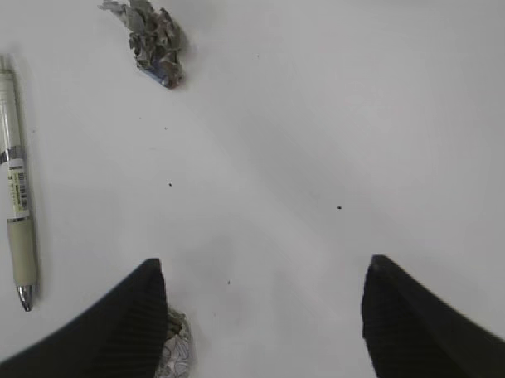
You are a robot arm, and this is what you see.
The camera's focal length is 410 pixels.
How much approach distance remains between the fingertips and the pale green pen in m? Tell me briefly.
Estimated 0.114 m.
Camera view: the pale green pen left or right of the gripper? Tell me briefly.
Left, judging by the image.
